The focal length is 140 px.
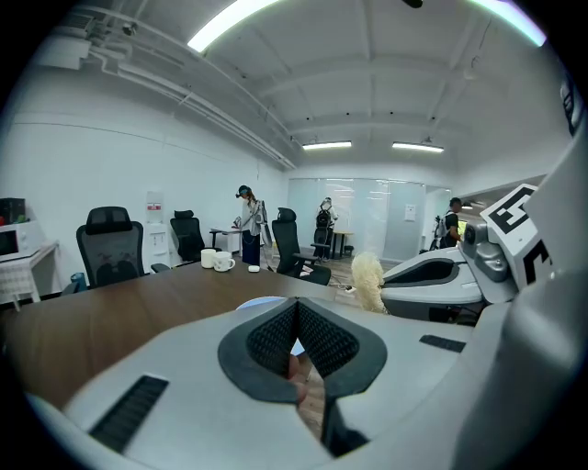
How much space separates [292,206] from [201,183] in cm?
359.7

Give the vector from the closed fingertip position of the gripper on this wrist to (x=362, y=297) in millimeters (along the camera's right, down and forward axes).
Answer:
(58, 12, 12)

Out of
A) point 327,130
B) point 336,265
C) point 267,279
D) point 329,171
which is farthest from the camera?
point 329,171

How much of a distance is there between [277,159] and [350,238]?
3.81 m

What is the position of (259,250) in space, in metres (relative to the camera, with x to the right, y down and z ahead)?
(-0.764, 0.394, 2.863)

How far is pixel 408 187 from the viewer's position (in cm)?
390.3

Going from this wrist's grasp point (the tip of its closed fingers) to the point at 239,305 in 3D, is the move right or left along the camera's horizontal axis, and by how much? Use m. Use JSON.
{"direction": "left", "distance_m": 0.219}

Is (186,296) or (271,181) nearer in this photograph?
(186,296)

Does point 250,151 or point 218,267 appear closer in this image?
point 218,267

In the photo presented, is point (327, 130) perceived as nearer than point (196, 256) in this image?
No

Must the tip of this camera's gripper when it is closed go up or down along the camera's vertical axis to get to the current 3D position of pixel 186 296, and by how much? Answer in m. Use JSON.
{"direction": "down", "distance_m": 0.207}

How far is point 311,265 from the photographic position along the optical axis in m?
1.91

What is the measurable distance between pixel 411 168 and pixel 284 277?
18.571ft

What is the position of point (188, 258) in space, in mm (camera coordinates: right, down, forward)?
(-1753, 443, 1936)

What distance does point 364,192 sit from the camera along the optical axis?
4518mm

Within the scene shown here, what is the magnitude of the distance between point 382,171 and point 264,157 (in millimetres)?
4165

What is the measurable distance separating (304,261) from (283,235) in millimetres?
455

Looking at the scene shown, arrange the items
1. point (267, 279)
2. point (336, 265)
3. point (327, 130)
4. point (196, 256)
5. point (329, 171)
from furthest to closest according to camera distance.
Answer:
point (329, 171), point (327, 130), point (336, 265), point (196, 256), point (267, 279)

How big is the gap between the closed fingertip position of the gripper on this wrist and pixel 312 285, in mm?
604

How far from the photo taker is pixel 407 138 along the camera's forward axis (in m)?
3.38

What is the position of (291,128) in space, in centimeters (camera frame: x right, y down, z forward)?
(-14.2, -354.9, 417.2)

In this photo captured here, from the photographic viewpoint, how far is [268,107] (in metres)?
3.19

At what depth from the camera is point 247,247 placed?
2.67 metres

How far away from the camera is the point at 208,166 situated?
2618 millimetres

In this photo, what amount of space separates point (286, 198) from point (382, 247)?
13.707 ft

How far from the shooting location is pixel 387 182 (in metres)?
4.18

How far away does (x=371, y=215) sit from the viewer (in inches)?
173.61
